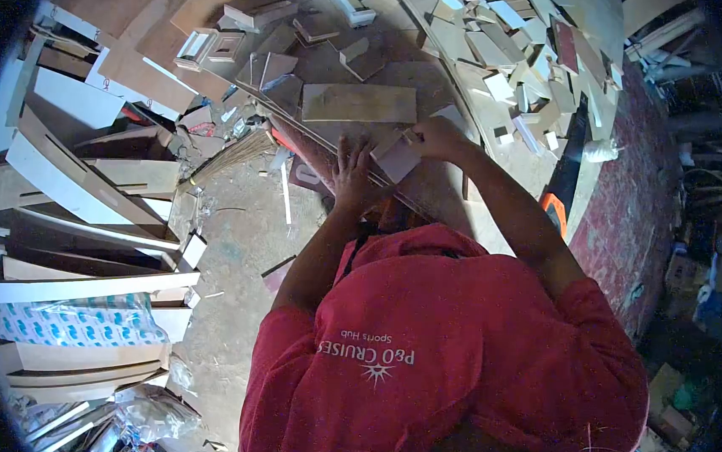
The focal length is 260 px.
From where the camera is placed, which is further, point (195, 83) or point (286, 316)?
point (195, 83)

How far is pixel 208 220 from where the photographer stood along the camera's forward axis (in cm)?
123.4

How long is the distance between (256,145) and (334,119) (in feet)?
2.84

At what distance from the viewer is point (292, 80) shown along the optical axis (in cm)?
47.1

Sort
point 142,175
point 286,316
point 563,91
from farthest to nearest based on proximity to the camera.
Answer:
1. point 142,175
2. point 563,91
3. point 286,316

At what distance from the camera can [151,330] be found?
1.02 metres

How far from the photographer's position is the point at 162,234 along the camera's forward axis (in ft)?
3.76

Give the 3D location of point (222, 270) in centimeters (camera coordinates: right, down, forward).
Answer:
(-75.1, 23.6, 125.4)

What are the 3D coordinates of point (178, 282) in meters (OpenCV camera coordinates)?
(-1.070, 0.318, 1.218)

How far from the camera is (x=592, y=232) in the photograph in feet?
4.08

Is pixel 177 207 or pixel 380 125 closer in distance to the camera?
pixel 380 125

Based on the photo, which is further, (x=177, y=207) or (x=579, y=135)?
(x=177, y=207)

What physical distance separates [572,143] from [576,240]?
112.1cm

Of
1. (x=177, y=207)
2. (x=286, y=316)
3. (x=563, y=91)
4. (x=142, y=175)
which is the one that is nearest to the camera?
(x=286, y=316)

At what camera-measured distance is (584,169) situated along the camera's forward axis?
0.54m

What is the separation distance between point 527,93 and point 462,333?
2.016ft

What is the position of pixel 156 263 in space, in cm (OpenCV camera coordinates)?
(-116.5, 20.5, 112.7)

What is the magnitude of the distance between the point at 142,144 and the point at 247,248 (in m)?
0.91

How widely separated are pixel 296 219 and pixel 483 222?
945mm

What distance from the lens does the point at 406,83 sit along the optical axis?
503 millimetres

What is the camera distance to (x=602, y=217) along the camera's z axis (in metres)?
1.21

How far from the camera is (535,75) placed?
48.2cm

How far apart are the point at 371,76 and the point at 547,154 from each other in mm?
479
